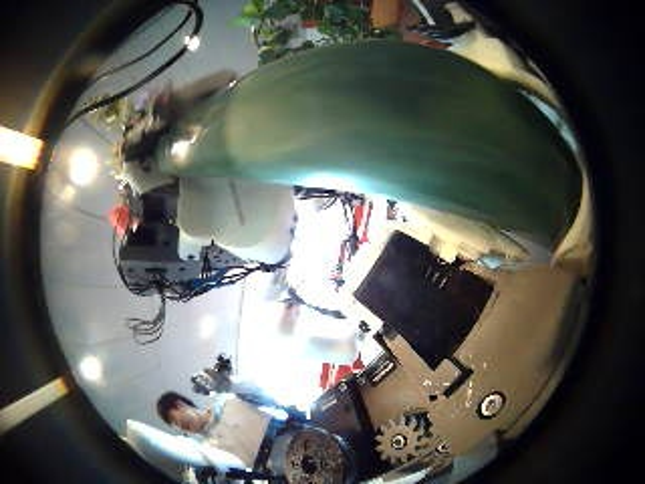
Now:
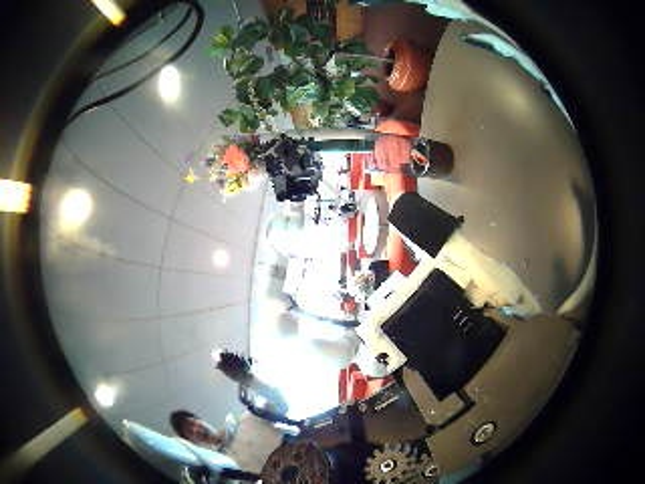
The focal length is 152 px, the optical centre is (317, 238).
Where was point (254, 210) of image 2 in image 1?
hidden
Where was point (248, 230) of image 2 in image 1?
hidden
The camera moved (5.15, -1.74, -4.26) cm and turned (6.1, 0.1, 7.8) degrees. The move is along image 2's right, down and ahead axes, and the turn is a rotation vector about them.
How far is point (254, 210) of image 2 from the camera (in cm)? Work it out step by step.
Match in image 1: hidden, so can't triangulate
Depth ≈ 304.5 cm
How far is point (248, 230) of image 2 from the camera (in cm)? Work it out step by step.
Match in image 1: hidden, so can't triangulate
Depth ≈ 284.5 cm
